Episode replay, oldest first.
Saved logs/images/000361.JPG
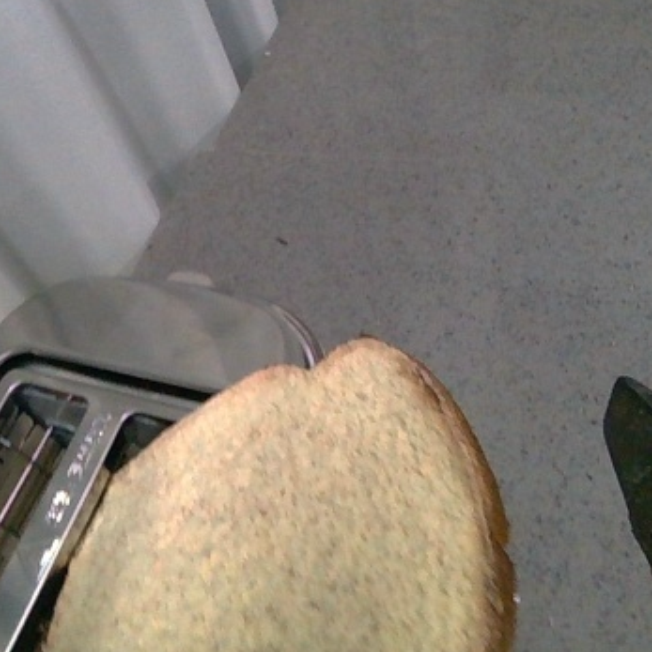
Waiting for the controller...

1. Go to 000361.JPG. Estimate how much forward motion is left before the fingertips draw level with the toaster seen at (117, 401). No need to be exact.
About 5 in
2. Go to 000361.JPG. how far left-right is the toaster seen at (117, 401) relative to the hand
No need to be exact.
Left: 2 in
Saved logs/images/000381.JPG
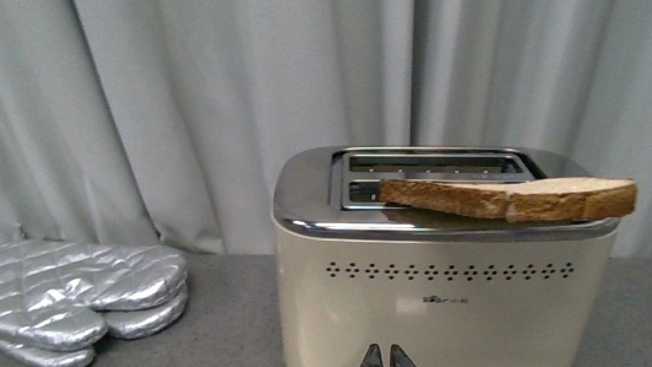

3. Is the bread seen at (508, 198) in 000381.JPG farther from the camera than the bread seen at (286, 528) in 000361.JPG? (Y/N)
Y
